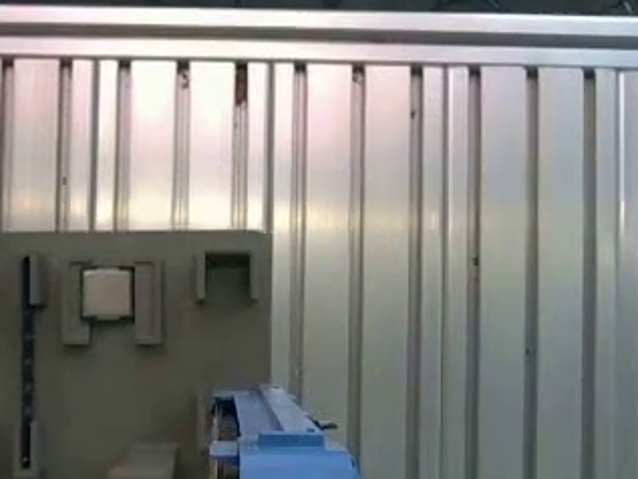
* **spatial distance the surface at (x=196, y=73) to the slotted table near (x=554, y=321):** 29.7 cm
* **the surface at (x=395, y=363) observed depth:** 54.5 cm
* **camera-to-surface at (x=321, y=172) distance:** 55.5 cm
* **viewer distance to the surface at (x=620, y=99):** 58.7 cm
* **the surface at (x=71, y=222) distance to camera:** 52.9 cm
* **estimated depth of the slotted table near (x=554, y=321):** 56.2 cm
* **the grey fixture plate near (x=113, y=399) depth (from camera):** 51.1 cm
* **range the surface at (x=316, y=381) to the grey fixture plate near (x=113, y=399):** 13.7 cm
